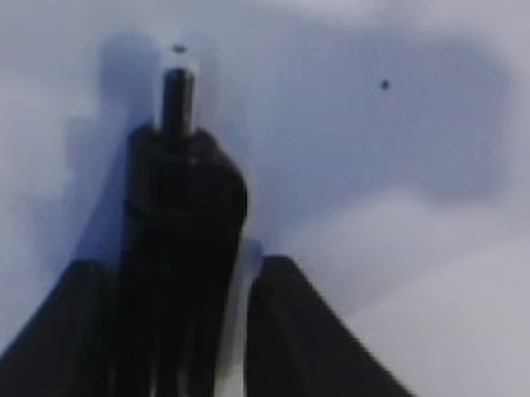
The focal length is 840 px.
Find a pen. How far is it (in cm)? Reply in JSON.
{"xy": [183, 187], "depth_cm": 10.5}
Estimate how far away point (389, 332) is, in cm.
12.5
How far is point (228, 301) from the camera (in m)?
0.121
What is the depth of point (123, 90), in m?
0.107
